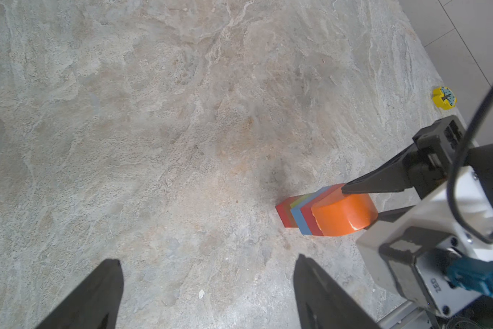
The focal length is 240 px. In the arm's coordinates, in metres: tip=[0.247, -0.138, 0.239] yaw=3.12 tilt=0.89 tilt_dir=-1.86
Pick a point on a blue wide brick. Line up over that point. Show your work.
Blue wide brick: pixel (298, 216)
Spot straight below the gripper: (154, 244)
Gap right in the picture: about 0.173 m
Gap up in the picture: about 0.028 m
Picture right, in the arm's axes = (cos(yaw), sin(yaw)) = (cos(3.12), sin(3.12)) = (-1.000, 0.022)
Picture up, in the arm's axes = (-sin(yaw), cos(yaw)) = (-0.022, -1.000)
Move = gap right * picture right + gap up * picture up = 0.173 * (-1.000, 0.022) + 0.028 * (-0.022, -1.000) = (-0.174, -0.024) m
New position = tip + move = (0.247, -0.138) + (-0.174, -0.024) = (0.073, -0.162) m
Length of the move = sqrt((-0.174)^2 + (-0.024)^2) = 0.176 m
Lined up before the move (within 0.02 m)? 0.176 >= 0.02, so no
